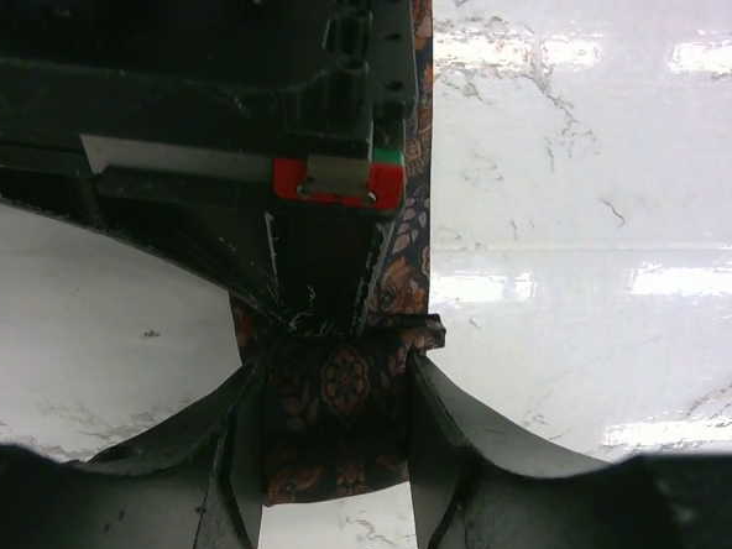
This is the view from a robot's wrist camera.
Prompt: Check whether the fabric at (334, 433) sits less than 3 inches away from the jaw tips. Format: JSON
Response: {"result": true}

